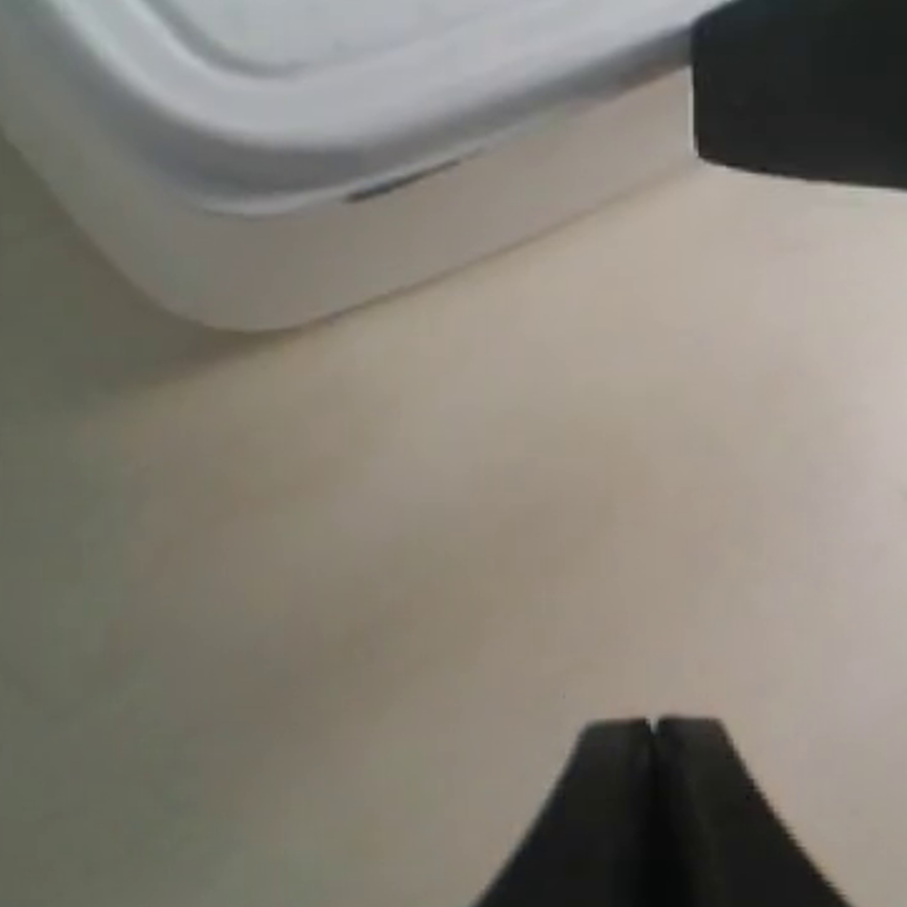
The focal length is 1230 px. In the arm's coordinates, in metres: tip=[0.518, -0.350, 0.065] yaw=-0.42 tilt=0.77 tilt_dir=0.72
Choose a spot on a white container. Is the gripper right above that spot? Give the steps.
White container: at (267, 111)
Where the gripper would land: (451, 846)
Error right in the image ~ -0.043 m
Error up in the image ~ 0.071 m
Image right, in the arm's axes = (cos(yaw), sin(yaw)) = (cos(-0.42), sin(-0.42)) = (0.913, -0.408)
Image up, in the arm's axes = (-sin(yaw), cos(yaw)) = (0.408, 0.913)
Move = error right * image right + error up * image up = -0.043 * (0.913, -0.408) + 0.071 * (0.408, 0.913) = (-0.010, 0.082) m
Goal = tip + move = (0.518, -0.350) + (-0.010, 0.082) = (0.508, -0.268) m
Distance to move = sqrt((-0.010)**2 + 0.082**2) = 0.083 m
Lined up (within 0.02 m)? 0.083 >= 0.02, so no
